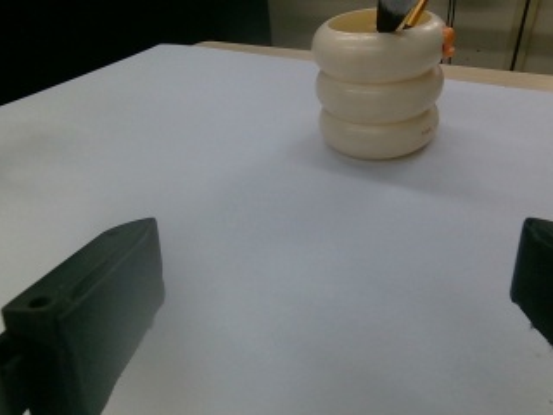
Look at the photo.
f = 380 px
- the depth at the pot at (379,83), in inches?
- 10.3 inches
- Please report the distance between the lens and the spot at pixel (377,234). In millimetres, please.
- 238 millimetres
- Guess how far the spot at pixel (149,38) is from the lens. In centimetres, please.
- 102.9 centimetres
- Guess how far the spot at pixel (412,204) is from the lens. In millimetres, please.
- 256 millimetres
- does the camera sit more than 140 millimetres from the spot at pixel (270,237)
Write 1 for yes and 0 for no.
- 1
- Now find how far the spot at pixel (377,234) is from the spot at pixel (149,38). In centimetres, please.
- 100.5 centimetres
